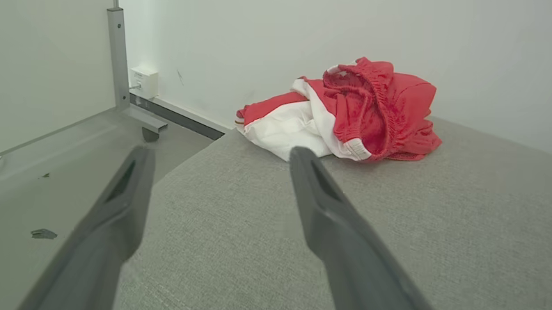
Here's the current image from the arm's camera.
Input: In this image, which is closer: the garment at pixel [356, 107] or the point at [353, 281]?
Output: The point at [353, 281] sits closer.
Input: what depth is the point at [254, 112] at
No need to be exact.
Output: 43 cm, roughly.
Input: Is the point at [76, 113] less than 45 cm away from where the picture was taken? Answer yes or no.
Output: No
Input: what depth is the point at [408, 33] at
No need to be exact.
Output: Approximately 72 cm.
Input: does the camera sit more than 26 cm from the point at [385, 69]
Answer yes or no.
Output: Yes
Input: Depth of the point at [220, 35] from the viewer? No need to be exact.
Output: The depth is 91 cm.
